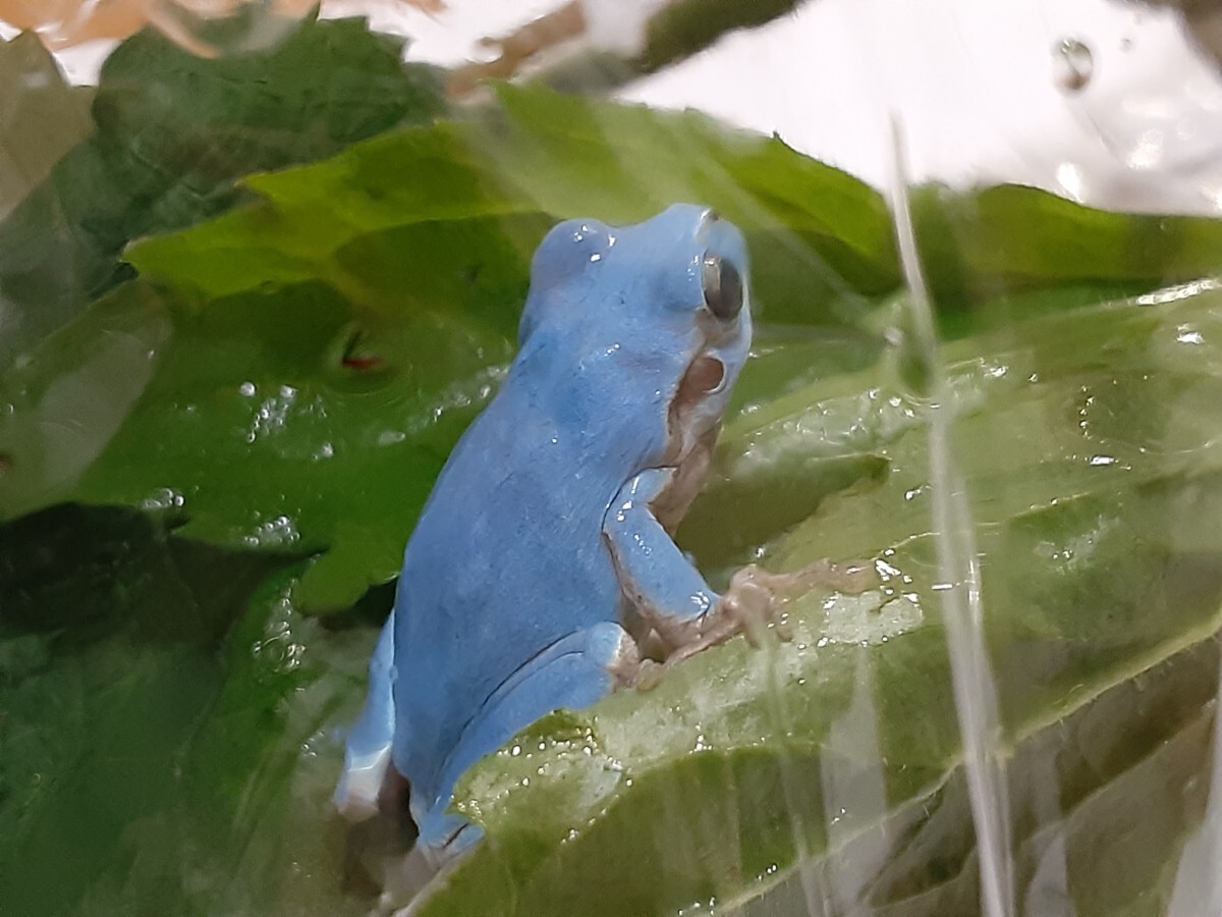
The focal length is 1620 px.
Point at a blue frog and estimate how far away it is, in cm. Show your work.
Pixel: (561, 513)
Opposite edges: (420, 845), (708, 209)
Apparent size = √((708 − 420)² + (845 − 209)²) = 698 px
Actual size ≈ 3.3 cm
Distance from the camera = focal length × actual size / apparent size = 1620 × 3.3 / 698 = 7.7 cm
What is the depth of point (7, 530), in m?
0.080
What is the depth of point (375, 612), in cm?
8.2
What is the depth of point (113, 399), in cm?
8.1
